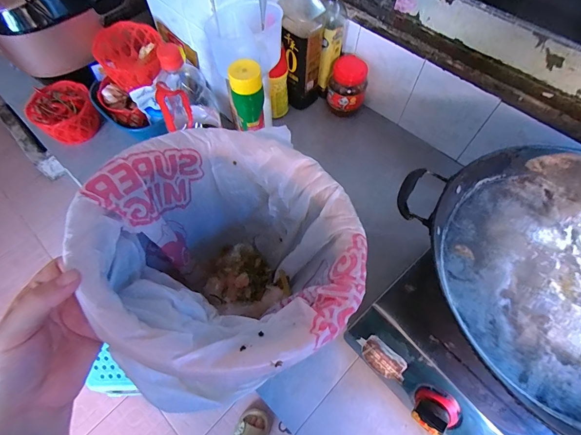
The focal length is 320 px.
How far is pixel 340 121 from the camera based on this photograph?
756 millimetres

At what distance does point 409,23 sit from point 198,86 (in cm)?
40.5

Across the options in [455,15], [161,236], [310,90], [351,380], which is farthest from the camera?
[310,90]

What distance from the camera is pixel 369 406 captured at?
1.606 ft

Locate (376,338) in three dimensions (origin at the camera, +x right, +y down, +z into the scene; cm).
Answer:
(12.2, 17.4, 46.6)

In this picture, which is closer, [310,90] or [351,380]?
[351,380]

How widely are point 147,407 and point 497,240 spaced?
47.62 inches

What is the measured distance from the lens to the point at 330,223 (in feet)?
1.191

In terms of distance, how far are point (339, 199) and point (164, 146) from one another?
0.674ft

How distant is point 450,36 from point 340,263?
0.496 metres

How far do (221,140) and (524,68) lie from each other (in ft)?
1.652

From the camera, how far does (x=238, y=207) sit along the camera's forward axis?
44.8 centimetres

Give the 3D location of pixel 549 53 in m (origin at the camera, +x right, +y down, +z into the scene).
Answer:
(0.387, -0.246, 0.503)

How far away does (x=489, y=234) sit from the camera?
0.419 m

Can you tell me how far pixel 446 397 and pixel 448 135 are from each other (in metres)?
0.483

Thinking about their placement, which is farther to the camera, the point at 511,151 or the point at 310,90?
the point at 310,90

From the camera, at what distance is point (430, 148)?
27.87 inches

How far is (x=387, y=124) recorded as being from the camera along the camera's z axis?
0.748m

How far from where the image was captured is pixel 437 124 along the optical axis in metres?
0.670

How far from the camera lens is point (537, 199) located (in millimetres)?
441

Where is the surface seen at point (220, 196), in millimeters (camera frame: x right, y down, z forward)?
(-94, -28, 430)

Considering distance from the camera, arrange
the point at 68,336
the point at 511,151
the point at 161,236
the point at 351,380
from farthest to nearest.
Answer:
the point at 351,380 → the point at 511,151 → the point at 161,236 → the point at 68,336

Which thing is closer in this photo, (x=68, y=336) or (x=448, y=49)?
(x=68, y=336)
